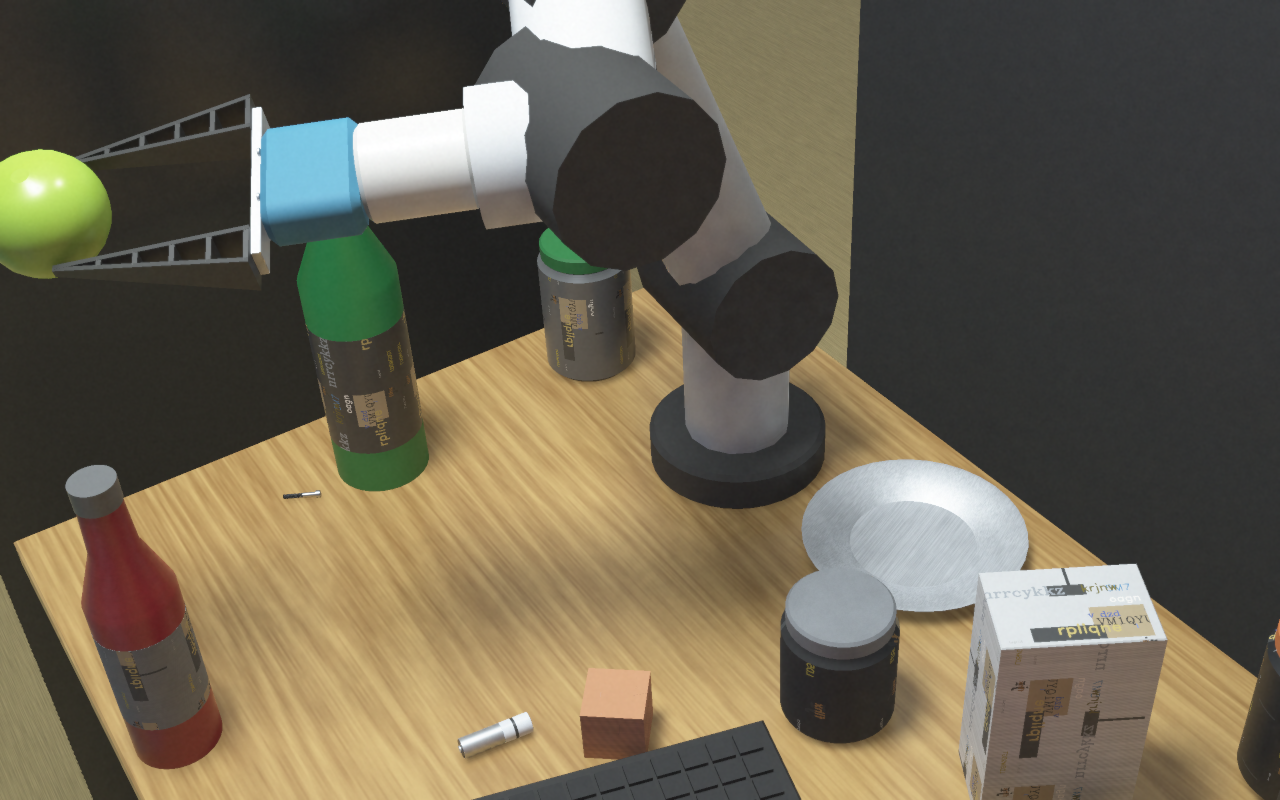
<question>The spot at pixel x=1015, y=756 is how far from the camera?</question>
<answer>95.1 cm</answer>
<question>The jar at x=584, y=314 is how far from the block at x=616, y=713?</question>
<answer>41.3 cm</answer>
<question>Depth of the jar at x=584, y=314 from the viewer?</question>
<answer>133.5 cm</answer>
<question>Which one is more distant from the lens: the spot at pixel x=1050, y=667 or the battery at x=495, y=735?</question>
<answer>The battery at x=495, y=735</answer>
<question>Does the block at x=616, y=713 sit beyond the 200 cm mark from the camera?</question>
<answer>No</answer>
